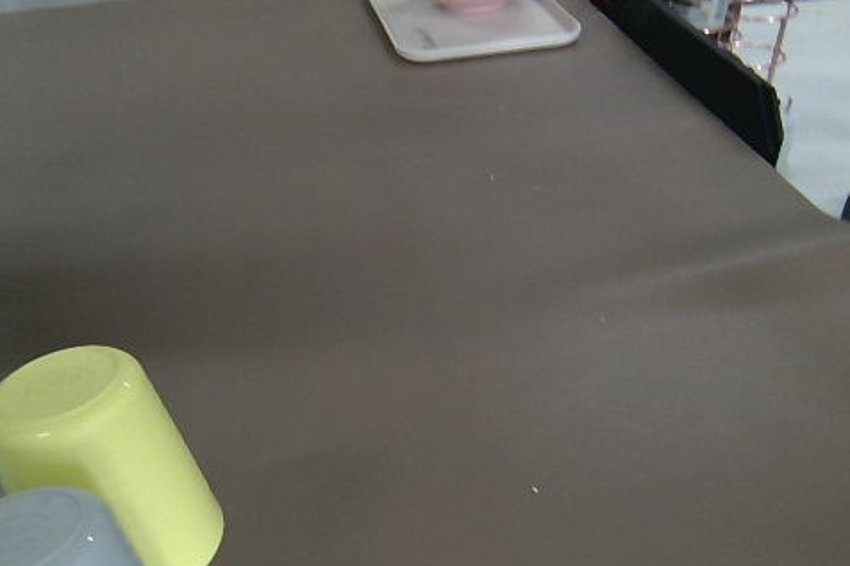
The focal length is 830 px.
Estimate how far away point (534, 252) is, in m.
0.625
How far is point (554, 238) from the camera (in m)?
0.639
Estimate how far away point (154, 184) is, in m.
0.749
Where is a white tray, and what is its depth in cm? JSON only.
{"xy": [424, 33], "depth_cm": 100.0}
